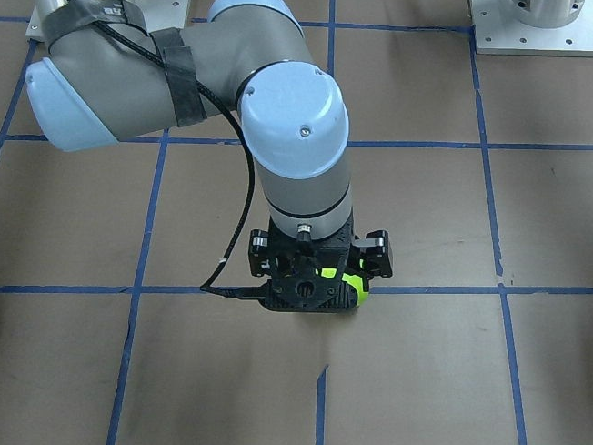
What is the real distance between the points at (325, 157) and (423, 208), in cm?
47.0
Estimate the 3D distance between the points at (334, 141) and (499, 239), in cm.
49.8
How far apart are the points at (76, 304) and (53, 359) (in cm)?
7.3
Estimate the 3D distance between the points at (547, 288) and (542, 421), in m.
0.18
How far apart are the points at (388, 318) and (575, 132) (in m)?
0.43
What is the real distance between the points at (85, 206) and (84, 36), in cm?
47.4
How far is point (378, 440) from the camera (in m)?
0.76
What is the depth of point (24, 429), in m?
0.75
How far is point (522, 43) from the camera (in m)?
1.08
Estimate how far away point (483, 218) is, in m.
0.92
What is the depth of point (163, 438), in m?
0.75
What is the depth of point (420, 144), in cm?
98.3
